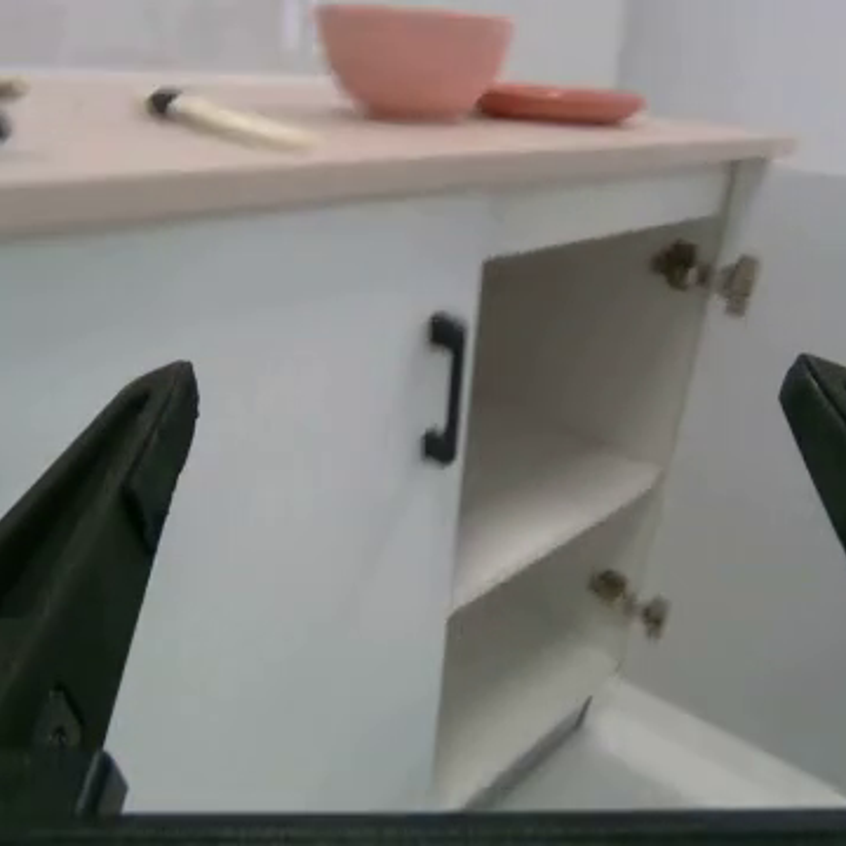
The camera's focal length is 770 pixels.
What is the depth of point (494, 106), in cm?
65.1
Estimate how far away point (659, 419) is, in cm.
87.2
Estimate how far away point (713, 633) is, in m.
0.916
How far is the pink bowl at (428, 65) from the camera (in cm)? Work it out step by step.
Actual size: about 12.5 cm
Endpoints: (328, 58), (499, 71)
Size in pixels = sqrt((499 - 328)^2 + (71 - 58)^2) = 171 px
Depth = focal length * actual size / size in pixels = 770 * 12.5 / 171 = 56.3 cm
